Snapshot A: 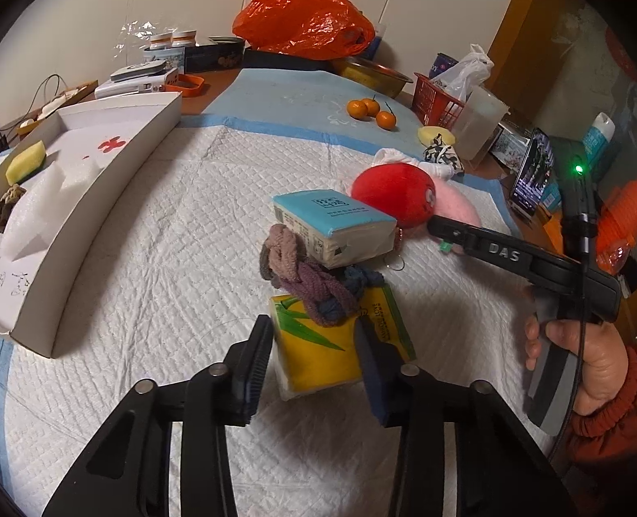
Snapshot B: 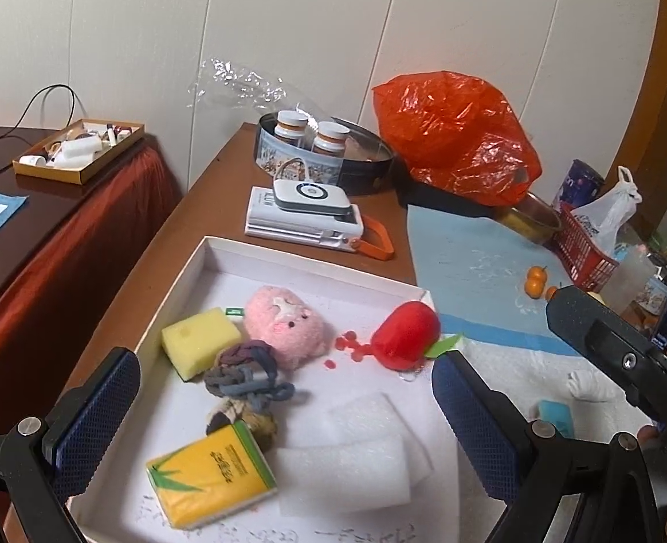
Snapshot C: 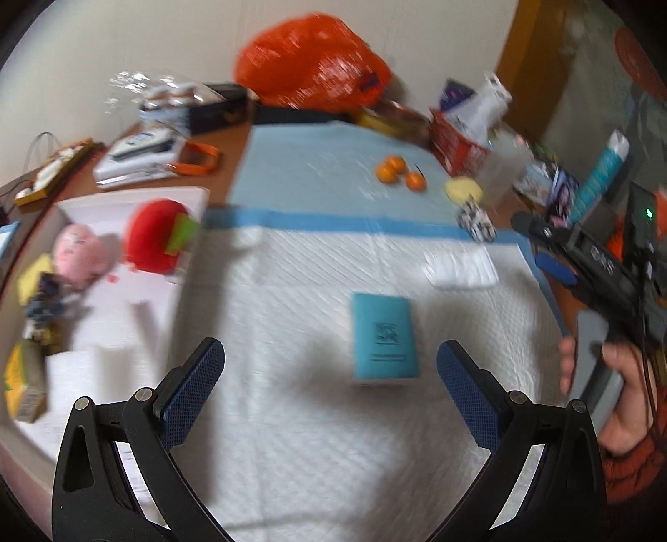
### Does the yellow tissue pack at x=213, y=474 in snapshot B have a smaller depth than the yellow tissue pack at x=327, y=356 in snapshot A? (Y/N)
N.

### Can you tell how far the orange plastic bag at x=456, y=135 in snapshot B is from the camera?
0.546 m.

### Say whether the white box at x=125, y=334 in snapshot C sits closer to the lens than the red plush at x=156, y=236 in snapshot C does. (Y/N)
Y.

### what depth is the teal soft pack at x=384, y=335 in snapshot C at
0.186 m.

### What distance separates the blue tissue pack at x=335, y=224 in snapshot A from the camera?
0.125 m.

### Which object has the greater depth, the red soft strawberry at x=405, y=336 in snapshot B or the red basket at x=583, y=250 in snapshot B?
The red basket.

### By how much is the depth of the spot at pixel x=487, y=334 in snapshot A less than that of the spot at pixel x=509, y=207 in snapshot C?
0.270 m.

